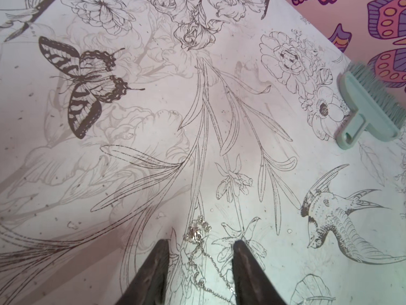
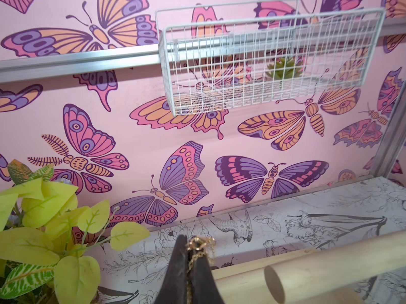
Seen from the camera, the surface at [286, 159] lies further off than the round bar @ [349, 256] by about 40.8 centimeters.
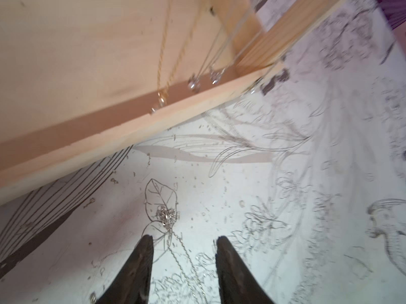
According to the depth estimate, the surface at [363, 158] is 27.1 centimeters from the camera.
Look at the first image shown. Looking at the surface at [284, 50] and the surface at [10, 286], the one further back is the surface at [284, 50].
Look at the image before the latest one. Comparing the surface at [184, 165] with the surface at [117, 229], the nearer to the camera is the surface at [117, 229].
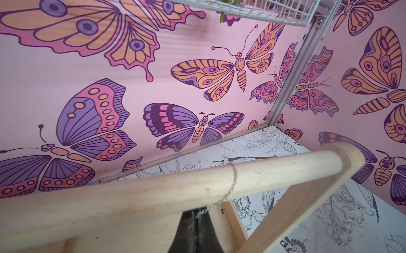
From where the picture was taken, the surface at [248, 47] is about 38.8 centimeters away.
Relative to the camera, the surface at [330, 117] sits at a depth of 49.9 centimeters.
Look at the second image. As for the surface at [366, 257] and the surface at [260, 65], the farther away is the surface at [260, 65].
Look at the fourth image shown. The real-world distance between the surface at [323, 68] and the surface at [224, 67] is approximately 38.5 centimeters.
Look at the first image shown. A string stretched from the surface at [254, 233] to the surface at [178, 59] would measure 17.5 centimeters.
